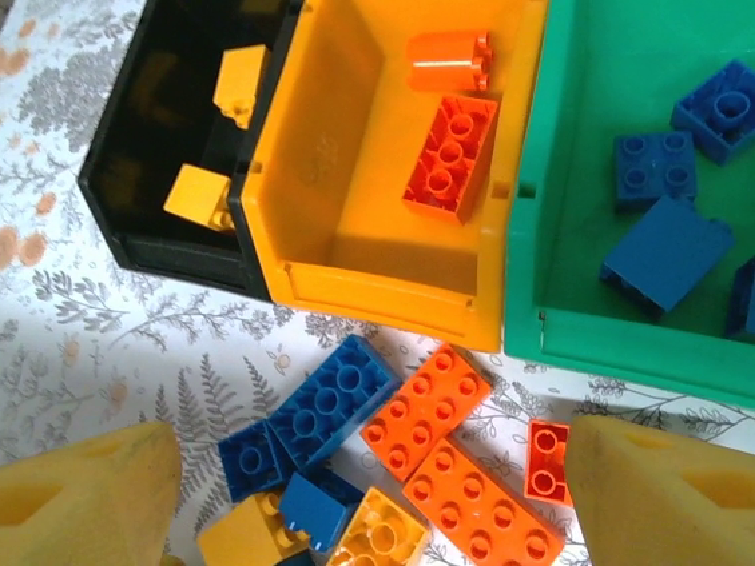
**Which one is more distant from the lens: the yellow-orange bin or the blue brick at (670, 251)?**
yellow-orange bin

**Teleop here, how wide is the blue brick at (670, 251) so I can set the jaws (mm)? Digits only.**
42

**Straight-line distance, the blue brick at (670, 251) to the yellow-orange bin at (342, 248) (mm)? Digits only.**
164

